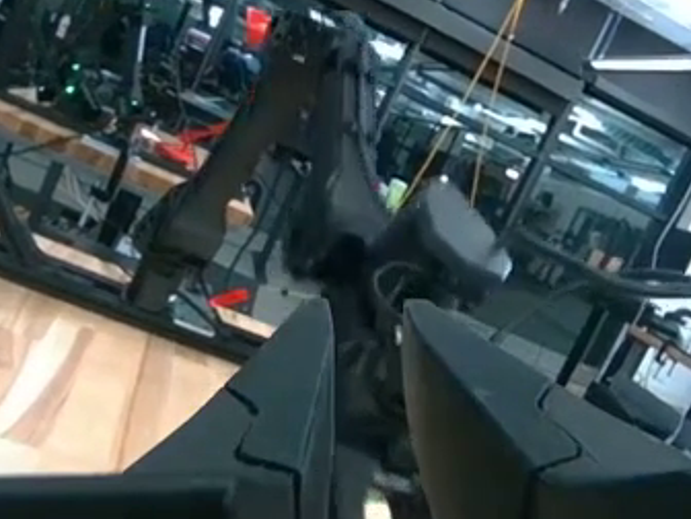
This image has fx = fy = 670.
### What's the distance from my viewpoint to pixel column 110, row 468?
about 20.0in

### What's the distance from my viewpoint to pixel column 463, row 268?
about 14.3in

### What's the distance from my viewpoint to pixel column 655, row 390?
about 145.9in

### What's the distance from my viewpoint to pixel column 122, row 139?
about 67.8in

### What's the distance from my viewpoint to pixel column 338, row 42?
about 21.6in

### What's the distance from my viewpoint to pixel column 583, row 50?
about 181.3in

